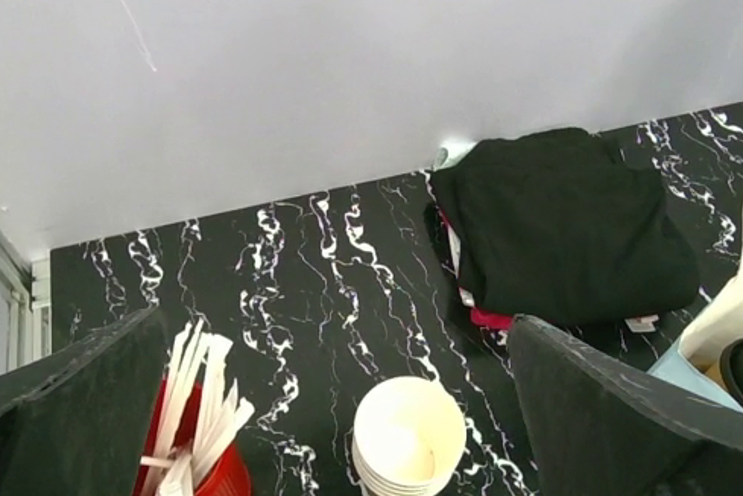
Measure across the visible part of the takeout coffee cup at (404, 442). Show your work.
Physical size ≈ 8.7 cm
Opposite edges: (353, 442), (465, 442)
Size in pixels = 465 - 353 = 112 px
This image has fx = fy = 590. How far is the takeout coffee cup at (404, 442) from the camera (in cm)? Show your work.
Distance from the camera = focal length * physical size / size in pixels = 590 * 8.7 / 112 = 45.8 cm
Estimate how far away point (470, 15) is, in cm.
64.2
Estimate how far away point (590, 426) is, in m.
0.10
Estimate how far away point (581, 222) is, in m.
0.69
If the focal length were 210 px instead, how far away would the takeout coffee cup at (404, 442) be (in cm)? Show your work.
Distance from the camera = focal length * physical size / size in pixels = 210 * 8.7 / 112 = 16.3 cm
